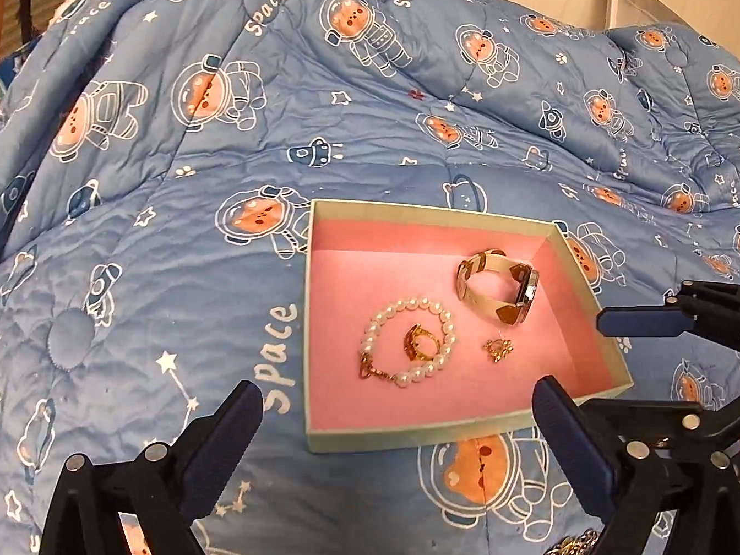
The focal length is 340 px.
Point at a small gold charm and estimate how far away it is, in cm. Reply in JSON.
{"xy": [498, 349], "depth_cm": 22.5}
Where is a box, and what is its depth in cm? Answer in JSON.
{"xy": [370, 254], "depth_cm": 25.4}
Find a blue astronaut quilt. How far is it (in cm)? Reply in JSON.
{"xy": [158, 150], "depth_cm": 25.0}
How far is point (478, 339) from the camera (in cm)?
22.8
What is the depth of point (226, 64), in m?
0.256
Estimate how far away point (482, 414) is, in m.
0.195
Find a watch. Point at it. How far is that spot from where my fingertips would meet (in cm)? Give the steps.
Where the fingertips would meet: at (397, 372), depth ≈ 13.1 cm
Watch: at (492, 259), depth ≈ 26.1 cm
Ahead = object depth − fingertip depth = 26.1 − 13.1 = 13.0 cm
Right of the fingertips ≈ 7.5 cm
Down from the fingertips ≈ -5.4 cm
Total distance = √(ahead² + right² + down²) = √(13.0² + 7.5² + (-5.4)²) = 16.0 cm
